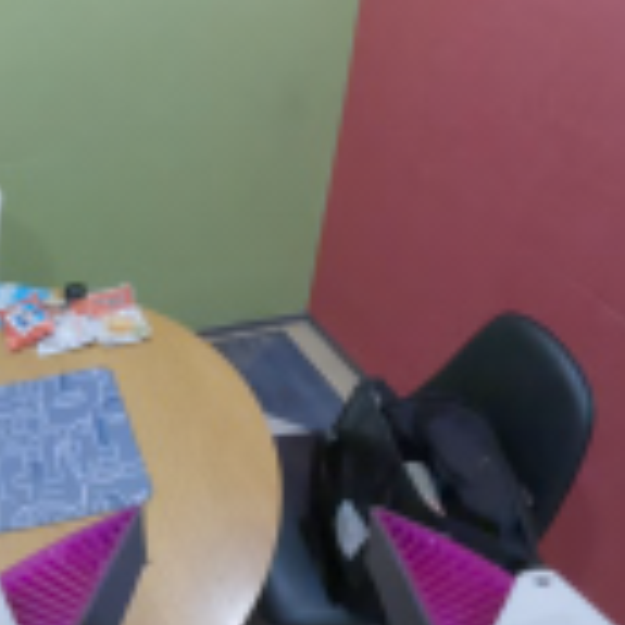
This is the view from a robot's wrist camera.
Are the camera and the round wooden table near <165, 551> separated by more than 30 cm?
yes
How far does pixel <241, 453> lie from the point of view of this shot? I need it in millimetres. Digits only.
565
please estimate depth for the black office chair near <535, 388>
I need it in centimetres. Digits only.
78.8
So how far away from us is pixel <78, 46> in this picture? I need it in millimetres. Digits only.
1116
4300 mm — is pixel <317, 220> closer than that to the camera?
yes
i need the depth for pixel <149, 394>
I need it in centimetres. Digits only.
62.2
